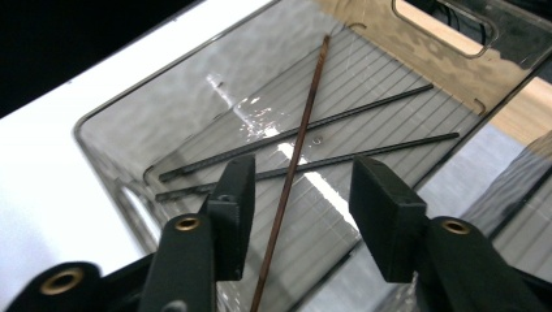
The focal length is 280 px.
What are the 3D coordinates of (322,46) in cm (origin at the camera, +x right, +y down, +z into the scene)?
(4.5, -10.8, 27.6)

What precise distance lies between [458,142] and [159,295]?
0.786 ft

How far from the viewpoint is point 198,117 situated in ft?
0.763

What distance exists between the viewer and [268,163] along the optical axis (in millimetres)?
226

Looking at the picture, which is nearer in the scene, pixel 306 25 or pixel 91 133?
pixel 91 133

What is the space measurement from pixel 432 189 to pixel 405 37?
0.455 ft

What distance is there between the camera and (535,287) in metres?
0.058

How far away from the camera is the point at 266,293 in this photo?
0.186 m

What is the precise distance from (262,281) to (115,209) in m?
0.129

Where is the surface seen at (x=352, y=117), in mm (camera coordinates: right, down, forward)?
(64, -32, 238)

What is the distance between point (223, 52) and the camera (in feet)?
0.667

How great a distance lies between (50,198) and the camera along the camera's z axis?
23.0 cm

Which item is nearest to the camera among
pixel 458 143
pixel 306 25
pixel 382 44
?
pixel 458 143

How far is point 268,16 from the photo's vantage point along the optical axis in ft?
0.673

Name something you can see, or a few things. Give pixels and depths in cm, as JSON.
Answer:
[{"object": "brown chopstick", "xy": [300, 146], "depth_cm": 22.5}]

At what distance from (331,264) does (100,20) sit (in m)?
0.443

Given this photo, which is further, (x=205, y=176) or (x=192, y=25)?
(x=192, y=25)

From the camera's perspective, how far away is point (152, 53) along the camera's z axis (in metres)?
0.293
